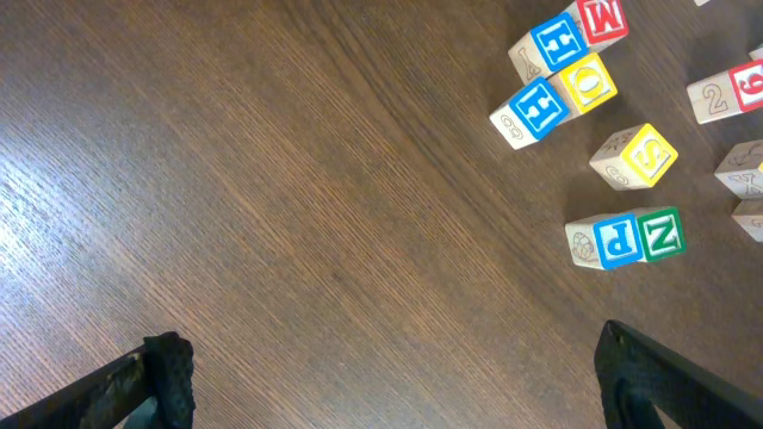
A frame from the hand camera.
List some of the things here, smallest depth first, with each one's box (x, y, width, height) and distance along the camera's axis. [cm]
- wooden letter block: [490, 77, 80, 72]; 23.6 cm
- wooden letter block: [565, 213, 79, 58]; 24.0 cm
- wooden letter block: [509, 12, 79, 73]; 24.0 cm
- wooden letter block: [548, 52, 70, 68]; 24.2 cm
- wooden letter block: [590, 124, 88, 67]; 24.4 cm
- wooden letter block: [632, 207, 55, 55]; 24.4 cm
- wooden letter block: [687, 60, 76, 64]; 25.4 cm

